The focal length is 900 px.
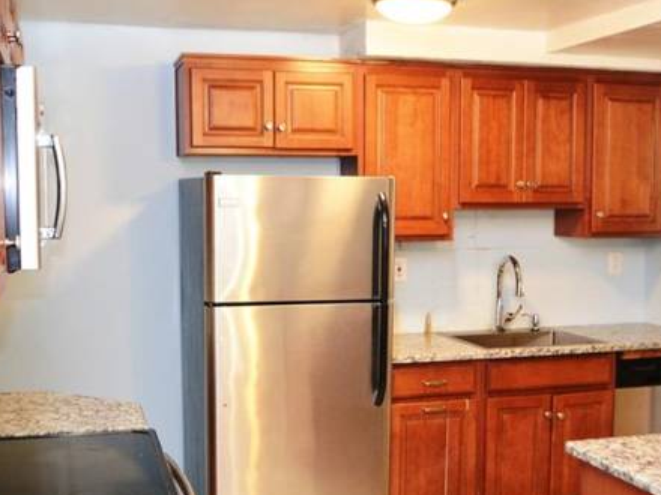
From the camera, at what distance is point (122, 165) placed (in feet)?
12.5

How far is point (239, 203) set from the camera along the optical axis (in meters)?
3.33

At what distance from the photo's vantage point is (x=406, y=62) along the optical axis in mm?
3834

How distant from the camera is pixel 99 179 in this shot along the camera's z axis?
3799 mm

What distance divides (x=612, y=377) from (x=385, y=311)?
1160mm

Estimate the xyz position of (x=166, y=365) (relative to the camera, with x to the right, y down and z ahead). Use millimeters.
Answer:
(-721, 517, 3899)

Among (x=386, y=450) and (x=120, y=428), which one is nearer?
(x=120, y=428)

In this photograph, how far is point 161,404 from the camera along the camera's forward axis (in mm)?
3903

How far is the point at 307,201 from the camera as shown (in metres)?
3.41

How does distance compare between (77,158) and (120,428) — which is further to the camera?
(77,158)

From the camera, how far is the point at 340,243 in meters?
3.46

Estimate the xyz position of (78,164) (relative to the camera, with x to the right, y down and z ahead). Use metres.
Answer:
(-1.06, -0.35, 3.77)

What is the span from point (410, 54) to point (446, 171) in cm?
53

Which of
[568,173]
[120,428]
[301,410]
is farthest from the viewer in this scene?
[568,173]

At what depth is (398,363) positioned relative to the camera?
11.9 feet

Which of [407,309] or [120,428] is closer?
[120,428]

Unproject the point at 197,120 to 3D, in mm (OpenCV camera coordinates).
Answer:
(-534, -508, 3618)

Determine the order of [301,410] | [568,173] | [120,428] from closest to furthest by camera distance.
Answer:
1. [120,428]
2. [301,410]
3. [568,173]

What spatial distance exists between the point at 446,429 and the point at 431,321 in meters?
0.65

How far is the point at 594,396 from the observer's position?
3917mm

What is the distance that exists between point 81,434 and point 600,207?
2.73 meters

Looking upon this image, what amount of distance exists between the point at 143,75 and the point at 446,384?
1.83 metres

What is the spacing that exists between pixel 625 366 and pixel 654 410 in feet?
0.86
